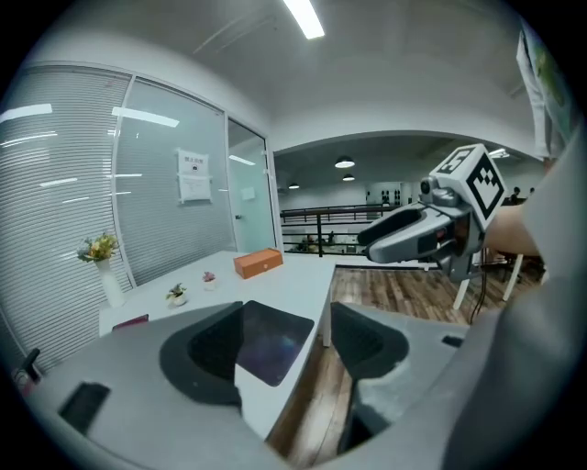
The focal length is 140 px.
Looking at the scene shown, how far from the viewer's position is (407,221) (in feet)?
0.540

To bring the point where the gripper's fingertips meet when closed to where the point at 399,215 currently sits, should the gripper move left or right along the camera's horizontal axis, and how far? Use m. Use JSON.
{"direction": "right", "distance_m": 0.148}

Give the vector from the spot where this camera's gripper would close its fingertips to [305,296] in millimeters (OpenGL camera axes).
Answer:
(43, -174, -374)

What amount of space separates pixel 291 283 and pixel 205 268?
0.615m

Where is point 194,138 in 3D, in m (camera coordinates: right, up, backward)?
(-0.957, 0.954, -1.029)

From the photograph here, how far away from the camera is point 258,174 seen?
92.53 inches

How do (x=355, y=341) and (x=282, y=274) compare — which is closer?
(x=355, y=341)

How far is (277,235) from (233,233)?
1.024 meters

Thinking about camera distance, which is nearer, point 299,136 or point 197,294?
point 197,294

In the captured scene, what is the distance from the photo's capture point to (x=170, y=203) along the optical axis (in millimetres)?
904

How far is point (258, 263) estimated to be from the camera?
0.689 m

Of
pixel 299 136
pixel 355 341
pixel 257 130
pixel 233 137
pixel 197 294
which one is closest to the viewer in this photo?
pixel 355 341

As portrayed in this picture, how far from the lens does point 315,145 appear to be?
7.295 ft

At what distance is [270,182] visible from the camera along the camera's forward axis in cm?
234.2

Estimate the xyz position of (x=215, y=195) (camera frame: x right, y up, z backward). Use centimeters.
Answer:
(-81.6, 42.6, -134.5)

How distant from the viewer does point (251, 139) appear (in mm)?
2033

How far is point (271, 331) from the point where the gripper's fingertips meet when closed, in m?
0.314

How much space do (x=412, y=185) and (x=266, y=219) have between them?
14.473 feet

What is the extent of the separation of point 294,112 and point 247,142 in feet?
3.536

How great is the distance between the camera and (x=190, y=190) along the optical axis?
1066mm

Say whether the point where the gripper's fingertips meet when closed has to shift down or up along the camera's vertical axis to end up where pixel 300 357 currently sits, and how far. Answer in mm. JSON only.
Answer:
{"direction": "down", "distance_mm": 223}

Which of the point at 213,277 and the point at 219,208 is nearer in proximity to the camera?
the point at 213,277

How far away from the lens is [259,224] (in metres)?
2.552

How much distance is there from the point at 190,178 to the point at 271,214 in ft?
4.861

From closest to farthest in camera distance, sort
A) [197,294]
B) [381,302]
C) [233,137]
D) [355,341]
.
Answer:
[355,341] < [197,294] < [381,302] < [233,137]

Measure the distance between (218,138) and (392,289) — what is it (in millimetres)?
2753

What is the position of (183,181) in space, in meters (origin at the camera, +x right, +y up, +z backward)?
(-0.963, 0.476, -1.002)
